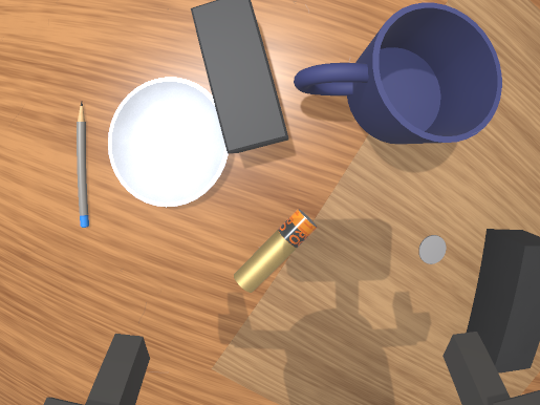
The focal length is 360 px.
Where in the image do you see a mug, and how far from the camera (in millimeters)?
(417, 78), 227 millimeters

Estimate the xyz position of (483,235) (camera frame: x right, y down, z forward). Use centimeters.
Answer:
(16.5, 2.5, 24.3)

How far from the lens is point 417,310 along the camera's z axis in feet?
0.84

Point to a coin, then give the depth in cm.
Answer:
[432,249], 24.5 cm

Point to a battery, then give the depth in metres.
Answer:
(275, 251), 0.235 metres

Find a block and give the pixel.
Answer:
(239, 73)

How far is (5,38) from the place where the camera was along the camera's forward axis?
24.2 centimetres

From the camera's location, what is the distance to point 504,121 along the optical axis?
0.23 metres

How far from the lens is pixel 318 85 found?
0.21 m

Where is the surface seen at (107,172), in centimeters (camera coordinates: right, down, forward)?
(-12.3, -2.3, 25.4)

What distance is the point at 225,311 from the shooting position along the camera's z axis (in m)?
0.26

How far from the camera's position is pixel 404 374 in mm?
264

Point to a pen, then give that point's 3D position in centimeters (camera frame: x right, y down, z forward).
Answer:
[82, 168], at (-14.2, -2.6, 24.8)

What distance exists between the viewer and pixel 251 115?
0.20 metres

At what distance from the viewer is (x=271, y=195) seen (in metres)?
0.25

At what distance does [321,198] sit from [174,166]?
0.10 meters

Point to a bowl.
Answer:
[167, 142]
